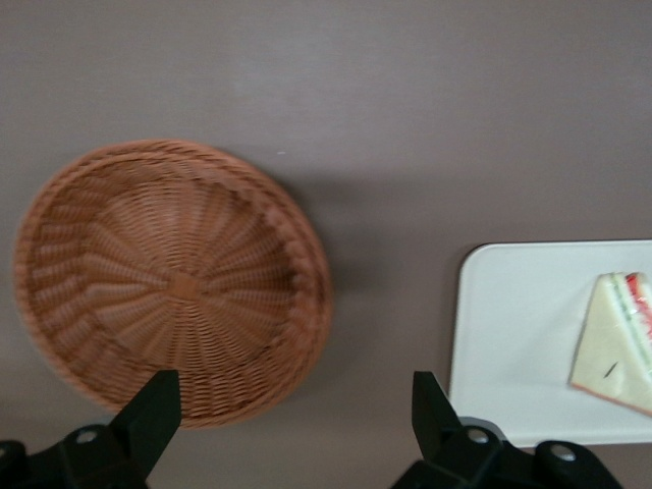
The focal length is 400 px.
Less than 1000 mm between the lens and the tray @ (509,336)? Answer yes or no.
yes
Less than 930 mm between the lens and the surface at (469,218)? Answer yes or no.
yes
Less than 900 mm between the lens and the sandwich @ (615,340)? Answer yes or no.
yes
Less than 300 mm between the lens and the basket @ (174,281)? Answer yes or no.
no
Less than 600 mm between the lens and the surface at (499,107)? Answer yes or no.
yes
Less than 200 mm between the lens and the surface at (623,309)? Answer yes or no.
no
